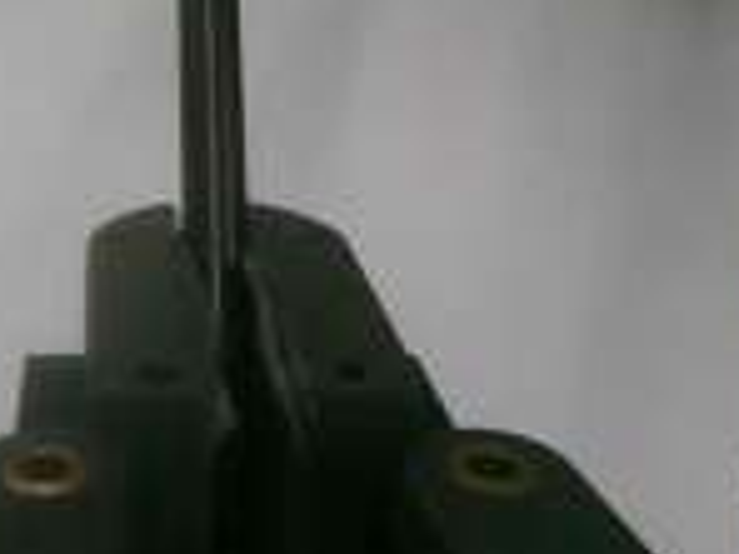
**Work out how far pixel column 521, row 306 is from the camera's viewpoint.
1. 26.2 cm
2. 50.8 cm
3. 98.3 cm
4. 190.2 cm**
1

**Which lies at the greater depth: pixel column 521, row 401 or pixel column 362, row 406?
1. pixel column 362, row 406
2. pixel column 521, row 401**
2

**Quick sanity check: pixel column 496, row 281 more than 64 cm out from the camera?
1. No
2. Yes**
1

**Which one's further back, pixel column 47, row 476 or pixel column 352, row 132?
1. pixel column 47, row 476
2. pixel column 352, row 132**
2

